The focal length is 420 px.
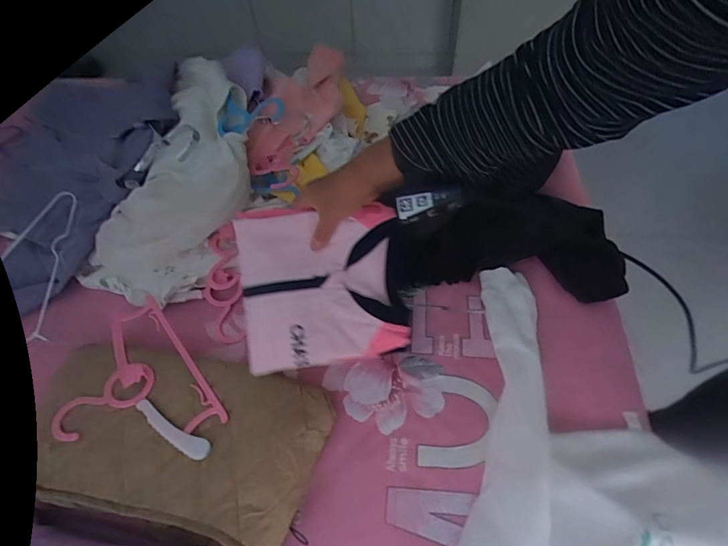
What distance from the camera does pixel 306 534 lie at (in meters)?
0.43

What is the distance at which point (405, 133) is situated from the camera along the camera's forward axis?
15.52 inches

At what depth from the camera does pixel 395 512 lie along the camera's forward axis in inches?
17.12

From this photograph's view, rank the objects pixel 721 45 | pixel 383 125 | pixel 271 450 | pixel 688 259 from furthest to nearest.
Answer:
pixel 688 259 → pixel 383 125 → pixel 271 450 → pixel 721 45

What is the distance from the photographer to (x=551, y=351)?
52.9cm

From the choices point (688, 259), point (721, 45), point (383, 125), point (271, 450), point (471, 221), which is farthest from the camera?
point (688, 259)

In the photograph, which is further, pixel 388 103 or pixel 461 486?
pixel 388 103

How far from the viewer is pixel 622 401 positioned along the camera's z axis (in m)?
0.49

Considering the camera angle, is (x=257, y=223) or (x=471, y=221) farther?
(x=471, y=221)

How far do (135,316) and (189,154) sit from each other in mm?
238

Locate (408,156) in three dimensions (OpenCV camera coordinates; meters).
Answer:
(0.042, -0.111, 0.399)

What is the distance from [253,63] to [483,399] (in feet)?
2.26

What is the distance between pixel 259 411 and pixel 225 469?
6.4 cm

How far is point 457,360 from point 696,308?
1.06 m

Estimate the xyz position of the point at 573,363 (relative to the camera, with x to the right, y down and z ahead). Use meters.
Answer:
(0.260, 0.113, 0.520)

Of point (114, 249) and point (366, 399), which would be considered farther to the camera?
point (114, 249)

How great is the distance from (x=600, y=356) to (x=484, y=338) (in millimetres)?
143

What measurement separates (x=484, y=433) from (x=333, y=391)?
7.09 inches

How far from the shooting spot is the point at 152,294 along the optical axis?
0.59 m

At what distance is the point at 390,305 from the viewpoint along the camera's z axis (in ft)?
1.62

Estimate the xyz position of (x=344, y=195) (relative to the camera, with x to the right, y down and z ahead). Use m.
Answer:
(-0.020, -0.084, 0.449)

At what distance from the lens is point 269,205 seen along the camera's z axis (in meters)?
0.64

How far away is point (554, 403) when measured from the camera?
487 mm
